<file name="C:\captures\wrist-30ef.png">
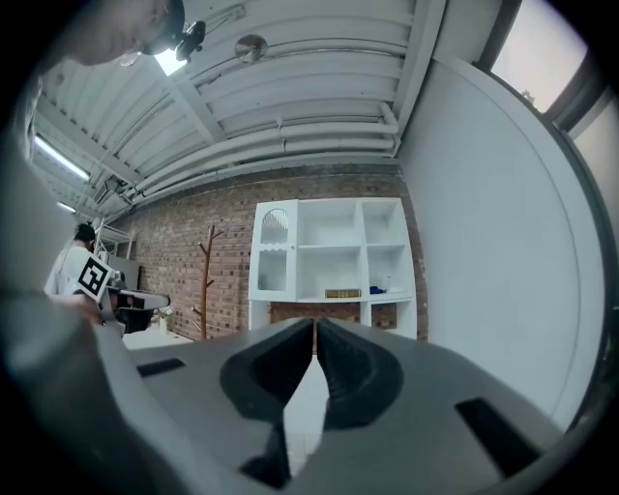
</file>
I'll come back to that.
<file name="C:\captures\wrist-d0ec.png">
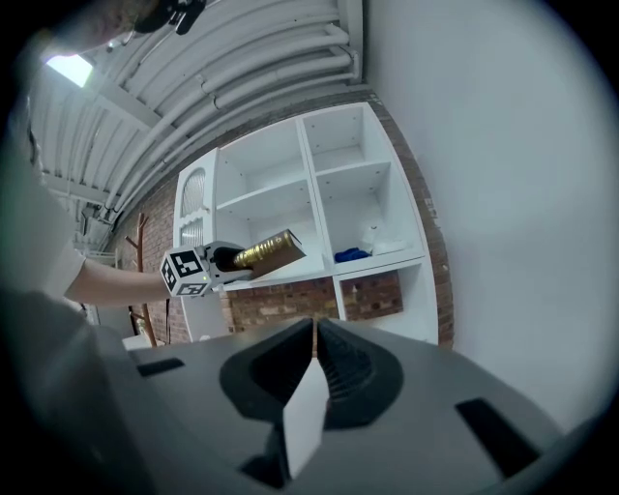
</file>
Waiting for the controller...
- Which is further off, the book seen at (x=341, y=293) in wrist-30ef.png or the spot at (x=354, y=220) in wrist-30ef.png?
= spot at (x=354, y=220) in wrist-30ef.png
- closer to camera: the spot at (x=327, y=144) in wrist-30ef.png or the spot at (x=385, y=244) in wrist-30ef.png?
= spot at (x=385, y=244) in wrist-30ef.png
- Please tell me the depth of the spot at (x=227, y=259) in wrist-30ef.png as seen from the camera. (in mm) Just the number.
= 1246
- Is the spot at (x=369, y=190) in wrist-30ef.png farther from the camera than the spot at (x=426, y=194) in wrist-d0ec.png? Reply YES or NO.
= YES
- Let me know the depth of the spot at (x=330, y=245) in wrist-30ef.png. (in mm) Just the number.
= 855
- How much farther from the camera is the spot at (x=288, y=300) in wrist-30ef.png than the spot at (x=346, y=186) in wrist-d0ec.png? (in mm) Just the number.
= 247
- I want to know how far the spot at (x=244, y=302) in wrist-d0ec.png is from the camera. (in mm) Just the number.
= 787
